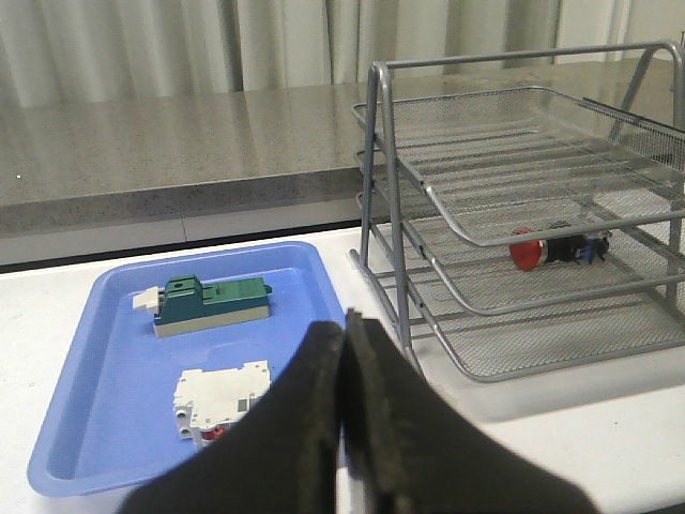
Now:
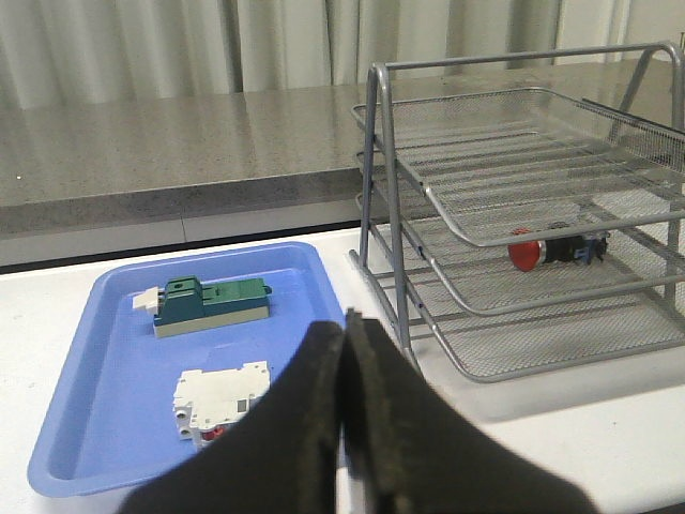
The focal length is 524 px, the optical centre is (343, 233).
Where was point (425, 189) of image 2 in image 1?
[426, 188]
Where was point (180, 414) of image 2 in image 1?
[180, 414]
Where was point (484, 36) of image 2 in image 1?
[482, 36]
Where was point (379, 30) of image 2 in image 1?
[379, 29]
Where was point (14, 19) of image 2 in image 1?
[14, 18]
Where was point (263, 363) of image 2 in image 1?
[264, 363]
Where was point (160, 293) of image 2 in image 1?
[160, 293]
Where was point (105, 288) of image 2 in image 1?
[105, 288]
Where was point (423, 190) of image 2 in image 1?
[424, 189]
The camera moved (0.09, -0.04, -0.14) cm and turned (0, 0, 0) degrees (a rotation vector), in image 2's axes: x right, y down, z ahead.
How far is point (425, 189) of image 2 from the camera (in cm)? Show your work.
Match in image 1: (426, 188)
Lens distortion: small
Corrected for the turn = (426, 188) rotated by (0, 0, 0) degrees = (426, 188)
Parallax in x = 426 - 425 = 1 px, too small to triangulate
Depth by eye ≈ 40.7 cm
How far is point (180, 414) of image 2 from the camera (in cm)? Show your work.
Match in image 1: (180, 414)
Lens distortion: small
Corrected for the turn = (180, 414) rotated by (0, 0, 0) degrees = (180, 414)
Parallax in x = 180 - 180 = 0 px, too small to triangulate
Depth by eye ≈ 41.8 cm
